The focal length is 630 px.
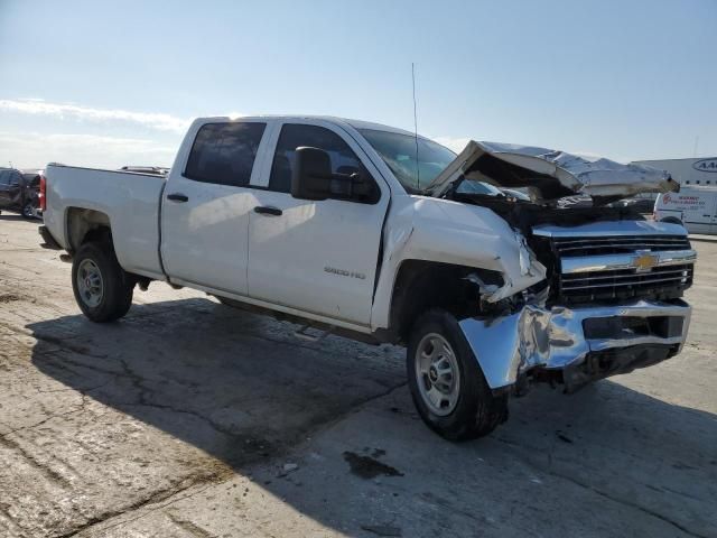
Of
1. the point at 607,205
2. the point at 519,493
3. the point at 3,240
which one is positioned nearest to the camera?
the point at 519,493

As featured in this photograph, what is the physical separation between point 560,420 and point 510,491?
1.23 meters

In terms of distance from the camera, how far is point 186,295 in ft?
27.3

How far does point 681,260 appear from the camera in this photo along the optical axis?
4.22 metres

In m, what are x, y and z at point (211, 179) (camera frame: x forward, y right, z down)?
(5.50, -1.29, -0.78)

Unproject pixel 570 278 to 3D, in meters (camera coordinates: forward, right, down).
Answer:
(3.62, 1.22, 0.05)

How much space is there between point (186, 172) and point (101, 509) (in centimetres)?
344

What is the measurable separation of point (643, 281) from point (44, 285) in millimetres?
7640

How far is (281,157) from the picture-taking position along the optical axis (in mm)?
5008

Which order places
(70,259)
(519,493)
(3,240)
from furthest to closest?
1. (3,240)
2. (70,259)
3. (519,493)

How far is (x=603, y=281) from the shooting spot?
148 inches

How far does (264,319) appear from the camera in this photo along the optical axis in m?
7.11

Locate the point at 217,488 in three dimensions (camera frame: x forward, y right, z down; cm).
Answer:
(324, -73, 113)

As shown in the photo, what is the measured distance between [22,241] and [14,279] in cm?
599

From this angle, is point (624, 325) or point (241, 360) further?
point (241, 360)

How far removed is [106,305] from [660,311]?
201 inches

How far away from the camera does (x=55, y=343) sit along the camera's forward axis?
5.77 meters

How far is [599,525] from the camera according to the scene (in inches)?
119

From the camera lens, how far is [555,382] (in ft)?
12.2

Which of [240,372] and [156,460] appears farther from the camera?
[240,372]

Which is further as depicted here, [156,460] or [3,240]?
[3,240]

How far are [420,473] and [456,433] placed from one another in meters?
0.43

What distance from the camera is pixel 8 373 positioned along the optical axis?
16.0 ft
